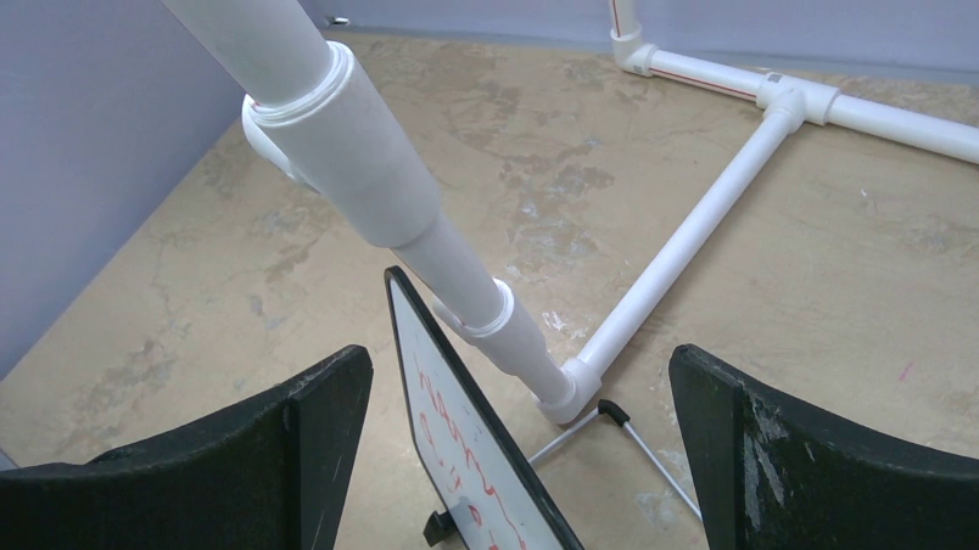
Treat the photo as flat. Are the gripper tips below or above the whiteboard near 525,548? above
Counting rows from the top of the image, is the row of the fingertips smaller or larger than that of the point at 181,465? smaller
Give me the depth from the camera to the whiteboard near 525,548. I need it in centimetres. 22.9 cm
